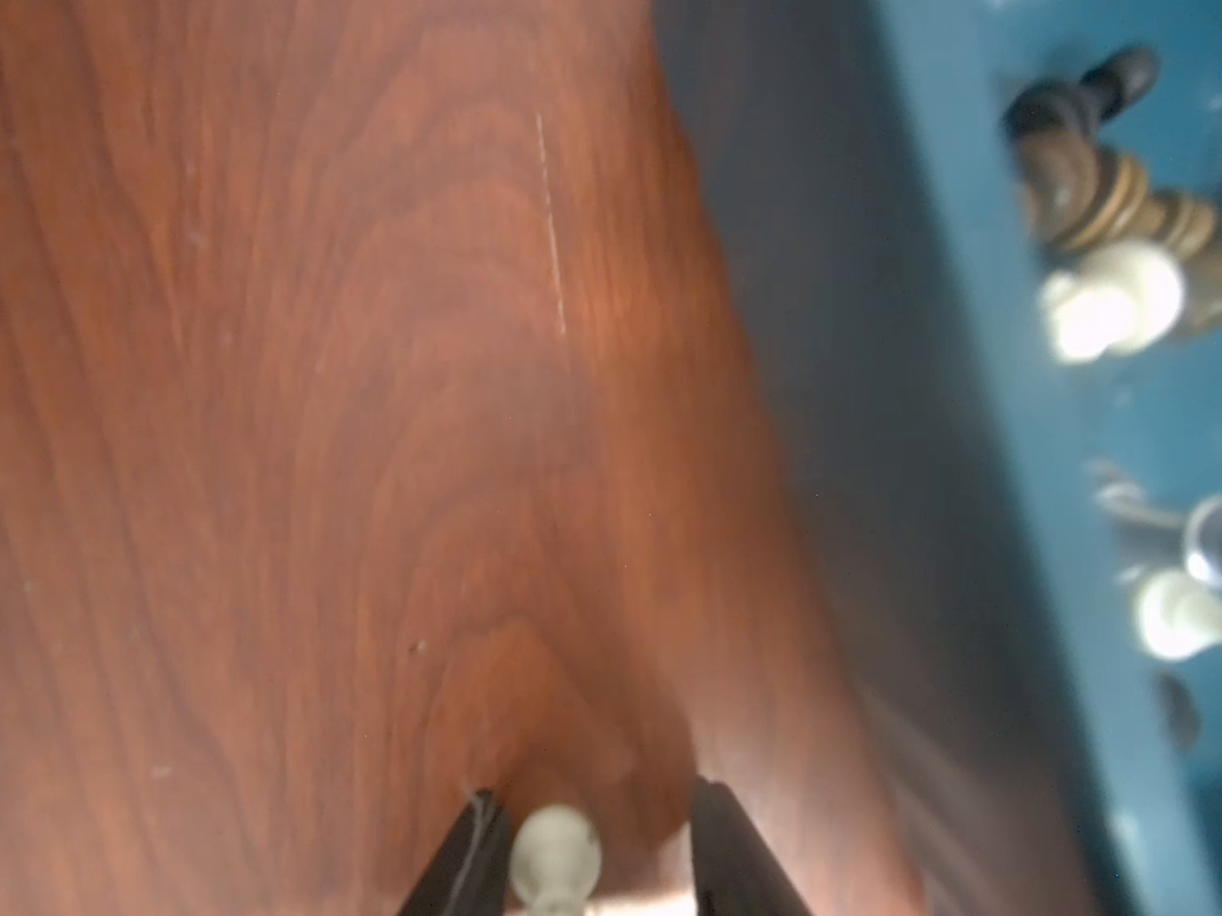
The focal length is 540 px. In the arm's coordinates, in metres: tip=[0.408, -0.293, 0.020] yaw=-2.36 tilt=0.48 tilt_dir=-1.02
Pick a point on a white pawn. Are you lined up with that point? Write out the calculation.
White pawn: pixel (556, 853)
Spot straight below the gripper: (605, 771)
Gap right in the picture ≈ -0.010 m
Gap up in the picture ≈ -0.009 m
Picture right, in the arm's axes = (cos(yaw), sin(yaw)) = (cos(-2.36), sin(-2.36)) = (-0.710, -0.704)
Picture up, in the arm's axes = (-sin(yaw), cos(yaw)) = (0.704, -0.710)
Move = gap right * picture right + gap up * picture up = -0.010 * (-0.710, -0.704) + (-0.009) * (0.704, -0.710) = (0.001, 0.013) m
Goal = tip + move = (0.408, -0.293) + (0.001, 0.013) = (0.409, -0.280) m
Length of the move = sqrt(0.001^2 + 0.013^2) = 0.013 m
Lined up (within 0.02 m)? 0.013 < 0.02, so yes
